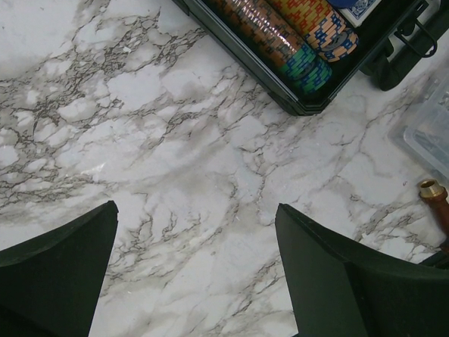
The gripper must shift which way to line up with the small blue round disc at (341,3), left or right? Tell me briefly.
Measured against the claw, the small blue round disc at (341,3) lies right.
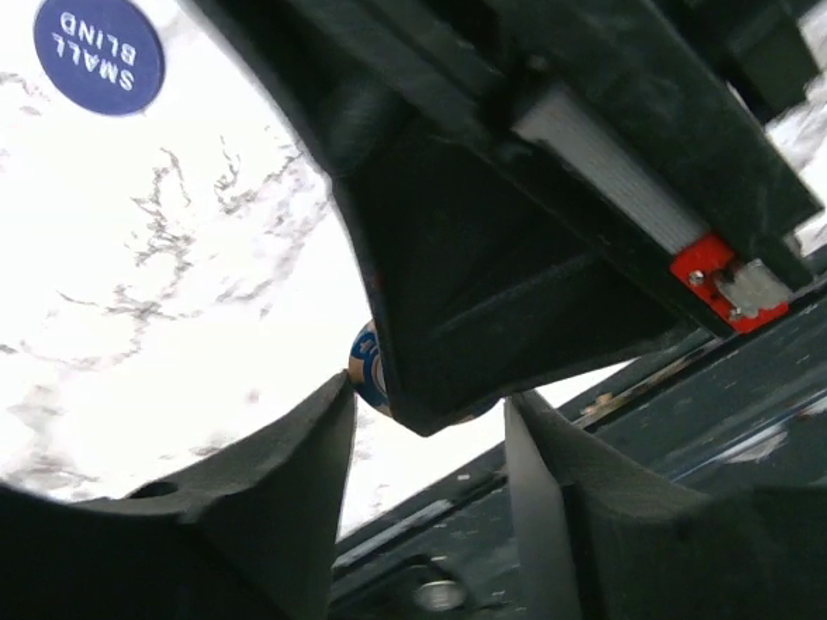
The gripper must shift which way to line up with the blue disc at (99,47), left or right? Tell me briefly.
Measured against the claw, the blue disc at (99,47) lies left.
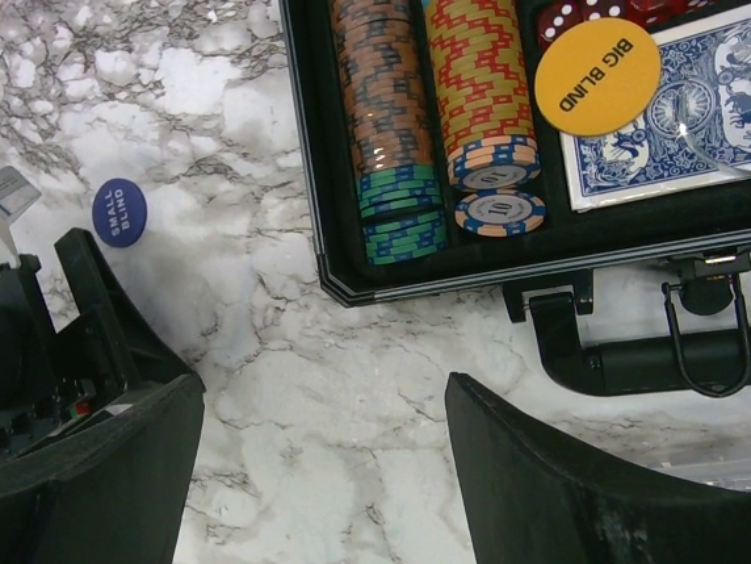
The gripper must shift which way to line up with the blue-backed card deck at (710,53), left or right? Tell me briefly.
Measured against the claw, the blue-backed card deck at (710,53) lies right.
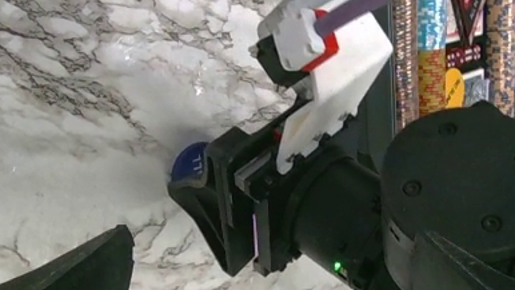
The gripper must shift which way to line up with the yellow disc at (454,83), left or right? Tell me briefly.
Measured against the claw, the yellow disc at (454,83) lies right.
